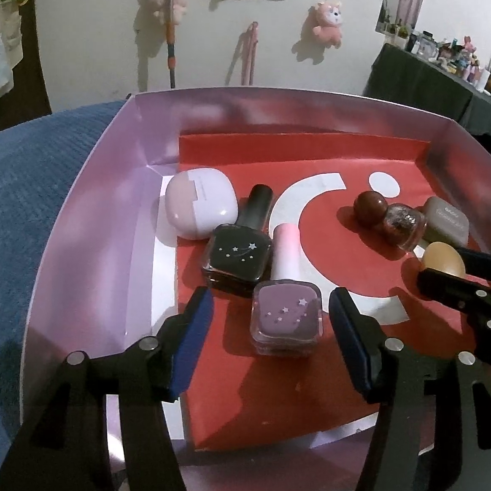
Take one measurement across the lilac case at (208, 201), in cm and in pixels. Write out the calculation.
Real size ≈ 4.6 cm
Edges: (164, 211), (235, 196)
Size in pixels = √((235 - 164)² + (211 - 196)²) = 73 px
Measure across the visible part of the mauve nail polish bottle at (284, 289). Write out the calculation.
Real size ≈ 3.2 cm
Edges: (255, 288), (319, 291)
Size in pixels = √((319 - 255)² + (291 - 288)²) = 64 px
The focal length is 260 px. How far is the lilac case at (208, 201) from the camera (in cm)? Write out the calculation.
Distance from the camera = focal length × real size / size in pixels = 260 × 4.6 / 73 = 16.4 cm
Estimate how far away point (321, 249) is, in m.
0.17
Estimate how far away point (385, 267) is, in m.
0.17
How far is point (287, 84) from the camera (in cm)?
125.5
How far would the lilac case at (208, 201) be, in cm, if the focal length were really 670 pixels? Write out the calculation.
Distance from the camera = focal length × real size / size in pixels = 670 × 4.6 / 73 = 42.2 cm
